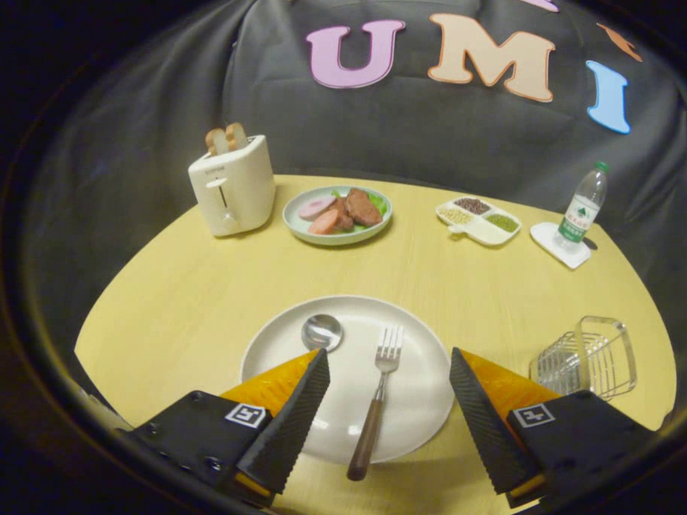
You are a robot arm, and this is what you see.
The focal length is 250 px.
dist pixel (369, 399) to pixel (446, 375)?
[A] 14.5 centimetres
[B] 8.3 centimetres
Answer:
B
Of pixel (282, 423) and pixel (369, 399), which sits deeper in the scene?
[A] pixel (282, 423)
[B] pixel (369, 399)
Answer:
B
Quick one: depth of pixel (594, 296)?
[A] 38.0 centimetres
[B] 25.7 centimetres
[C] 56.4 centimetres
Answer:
B
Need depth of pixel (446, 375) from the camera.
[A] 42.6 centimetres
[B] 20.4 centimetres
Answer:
B
